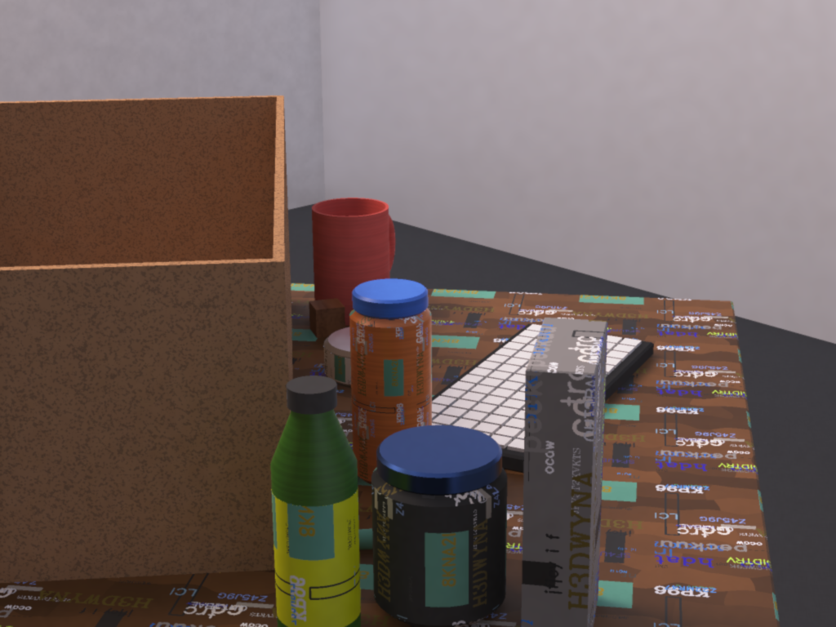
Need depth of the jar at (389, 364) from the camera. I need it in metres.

1.09 m

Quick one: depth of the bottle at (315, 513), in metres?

0.88 m

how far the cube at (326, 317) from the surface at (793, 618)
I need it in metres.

1.57 m

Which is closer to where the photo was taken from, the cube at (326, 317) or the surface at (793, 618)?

The cube at (326, 317)

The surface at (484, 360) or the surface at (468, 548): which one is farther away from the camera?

The surface at (484, 360)

